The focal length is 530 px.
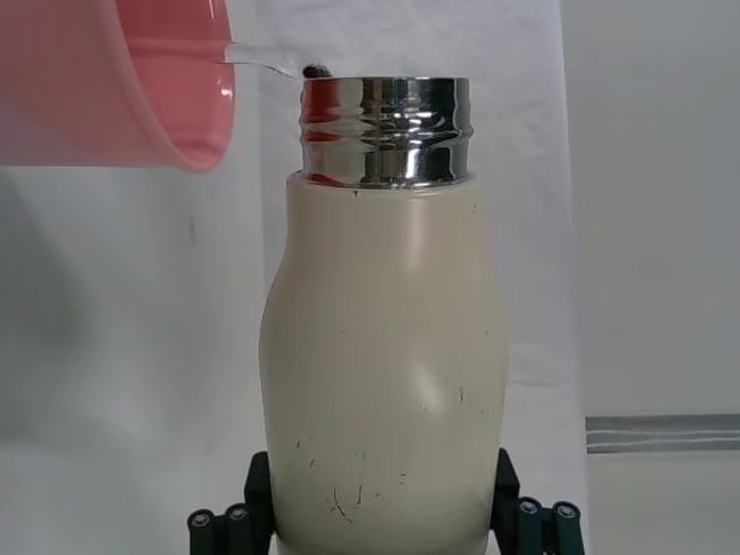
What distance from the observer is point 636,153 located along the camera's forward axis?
762 mm

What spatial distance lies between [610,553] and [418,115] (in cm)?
83.8

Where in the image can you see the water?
(262, 60)

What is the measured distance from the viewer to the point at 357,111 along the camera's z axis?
11.1 cm

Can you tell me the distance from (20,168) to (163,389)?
0.442 ft

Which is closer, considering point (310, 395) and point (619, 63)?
point (310, 395)

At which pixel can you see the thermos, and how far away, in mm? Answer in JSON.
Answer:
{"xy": [383, 369], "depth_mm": 117}

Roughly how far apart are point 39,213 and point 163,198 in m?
0.101

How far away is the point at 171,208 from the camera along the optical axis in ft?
0.972

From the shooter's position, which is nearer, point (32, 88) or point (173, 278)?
point (32, 88)

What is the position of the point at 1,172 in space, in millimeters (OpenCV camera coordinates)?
(-122, -35, 171)

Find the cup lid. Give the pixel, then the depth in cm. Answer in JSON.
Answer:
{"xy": [75, 64], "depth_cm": 9.2}

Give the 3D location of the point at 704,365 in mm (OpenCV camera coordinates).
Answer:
(486, 128, 759)

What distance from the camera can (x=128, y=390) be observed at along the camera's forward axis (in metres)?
0.238

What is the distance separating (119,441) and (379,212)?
18.5cm

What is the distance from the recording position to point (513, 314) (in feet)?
1.737

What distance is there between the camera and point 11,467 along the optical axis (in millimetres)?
165

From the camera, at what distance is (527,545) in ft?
0.451

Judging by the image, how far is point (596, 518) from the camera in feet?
2.450
